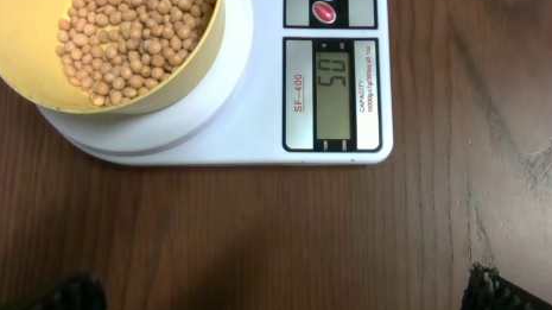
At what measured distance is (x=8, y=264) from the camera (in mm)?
243

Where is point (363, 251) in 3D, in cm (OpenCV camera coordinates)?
(4.9, 5.3, 21.2)

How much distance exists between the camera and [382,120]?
21.2 cm

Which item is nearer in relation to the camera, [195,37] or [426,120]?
[195,37]

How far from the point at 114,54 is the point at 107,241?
4.36 inches

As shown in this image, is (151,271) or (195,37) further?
(151,271)

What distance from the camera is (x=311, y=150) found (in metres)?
0.210

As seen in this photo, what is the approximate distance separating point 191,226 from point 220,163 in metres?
0.043

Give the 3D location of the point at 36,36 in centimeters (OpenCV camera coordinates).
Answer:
(-12.5, -6.2, 20.3)

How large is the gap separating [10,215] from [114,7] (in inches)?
5.91

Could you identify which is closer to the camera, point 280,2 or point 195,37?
point 195,37

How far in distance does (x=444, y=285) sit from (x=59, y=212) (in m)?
0.232

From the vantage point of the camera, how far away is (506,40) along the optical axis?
0.226 m

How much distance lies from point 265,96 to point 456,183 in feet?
0.386

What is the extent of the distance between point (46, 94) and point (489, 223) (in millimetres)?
235

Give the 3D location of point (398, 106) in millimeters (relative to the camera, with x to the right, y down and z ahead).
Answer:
(72, -29, 226)

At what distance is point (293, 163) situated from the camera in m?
0.211

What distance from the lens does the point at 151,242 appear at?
22.9 cm

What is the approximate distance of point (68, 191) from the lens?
24.5 cm

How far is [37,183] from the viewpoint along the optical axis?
0.251 meters

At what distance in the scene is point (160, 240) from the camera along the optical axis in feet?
0.749
